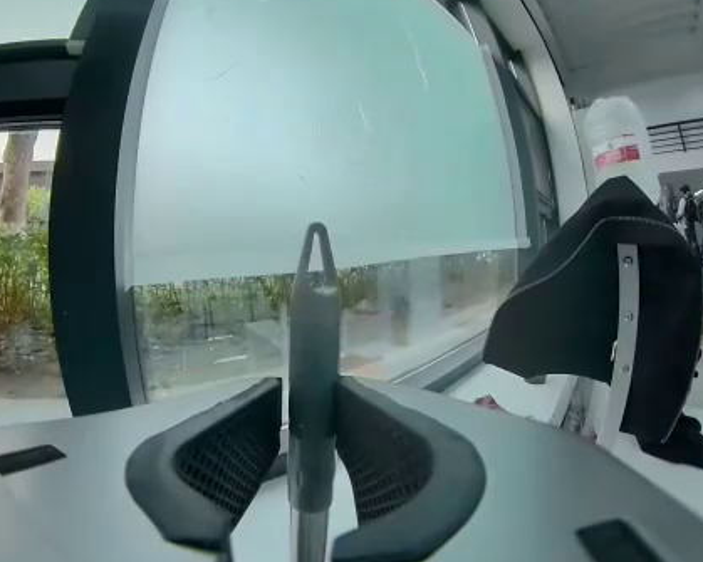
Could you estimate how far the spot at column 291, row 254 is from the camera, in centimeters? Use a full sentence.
The camera sees the spot at column 291, row 254 at a depth of 46.8 centimeters.
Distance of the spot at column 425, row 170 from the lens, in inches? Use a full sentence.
The estimated depth of the spot at column 425, row 170 from the camera is 29.0 inches.
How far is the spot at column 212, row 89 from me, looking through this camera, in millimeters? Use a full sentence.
Relative to the camera, the spot at column 212, row 89 sits at a depth of 334 millimeters.
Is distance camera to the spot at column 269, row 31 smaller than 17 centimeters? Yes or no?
no
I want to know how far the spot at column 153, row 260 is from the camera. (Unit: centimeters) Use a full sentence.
The camera is separated from the spot at column 153, row 260 by 31.4 centimeters.
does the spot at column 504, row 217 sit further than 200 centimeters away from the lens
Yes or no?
no
